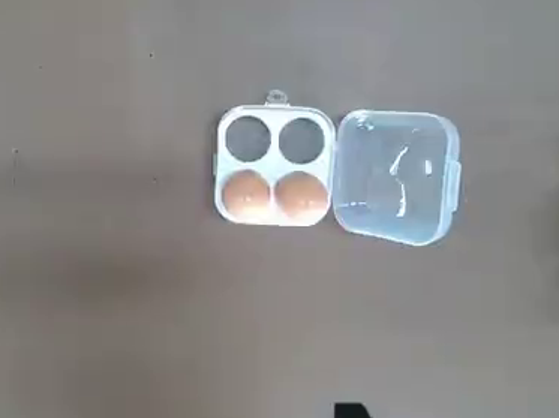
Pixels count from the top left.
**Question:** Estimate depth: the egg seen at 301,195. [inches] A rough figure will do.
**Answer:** Approx. 20 in

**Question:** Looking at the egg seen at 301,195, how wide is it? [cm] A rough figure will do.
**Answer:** Approx. 4 cm

